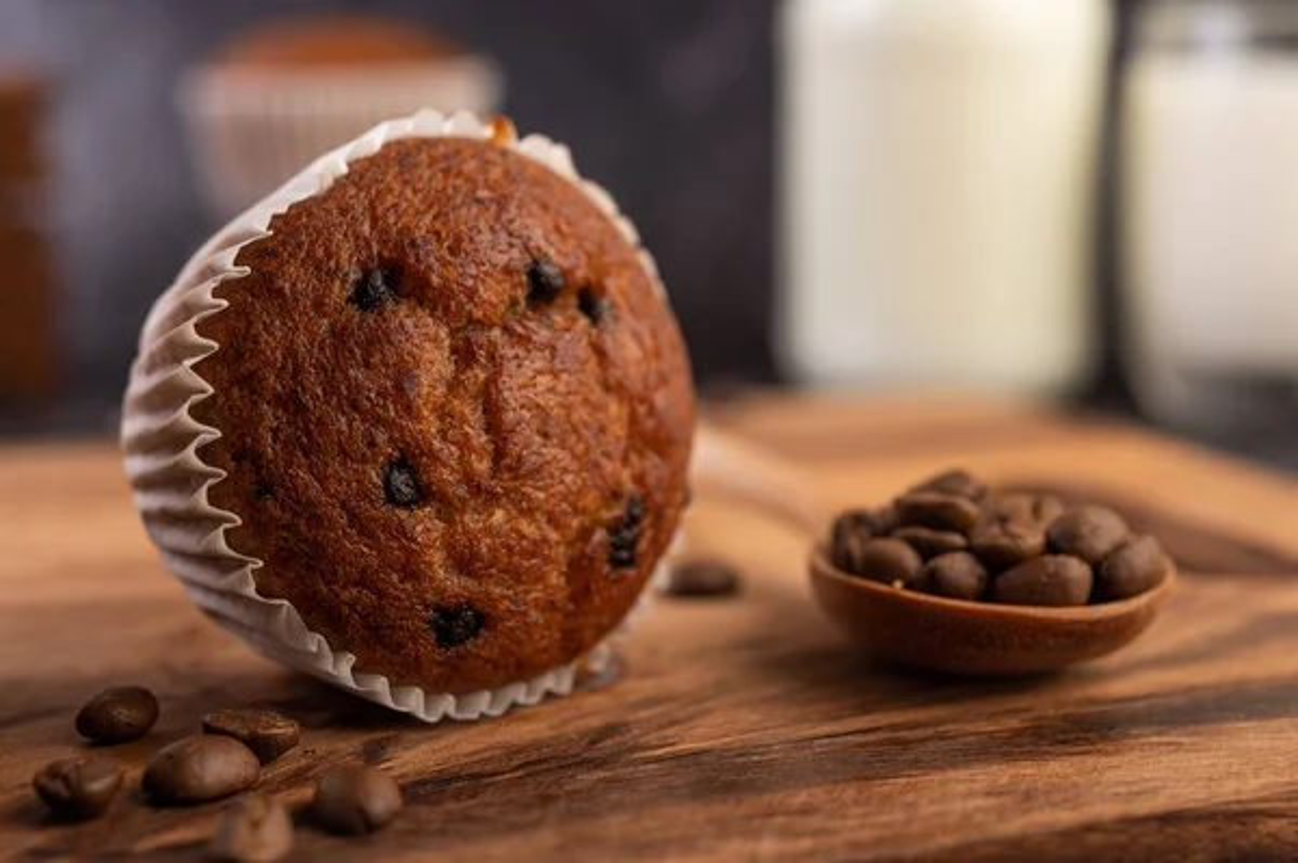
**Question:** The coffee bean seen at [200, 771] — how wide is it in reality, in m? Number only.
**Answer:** 0.007

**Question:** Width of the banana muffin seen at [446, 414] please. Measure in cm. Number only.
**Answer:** 6.4

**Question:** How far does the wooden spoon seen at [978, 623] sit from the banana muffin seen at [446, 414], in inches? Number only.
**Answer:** 2.7

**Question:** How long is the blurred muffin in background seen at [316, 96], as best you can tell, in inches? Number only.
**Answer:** 2.5

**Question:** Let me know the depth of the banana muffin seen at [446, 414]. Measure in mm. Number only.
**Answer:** 274

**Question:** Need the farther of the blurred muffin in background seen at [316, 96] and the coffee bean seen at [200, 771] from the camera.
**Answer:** blurred muffin in background

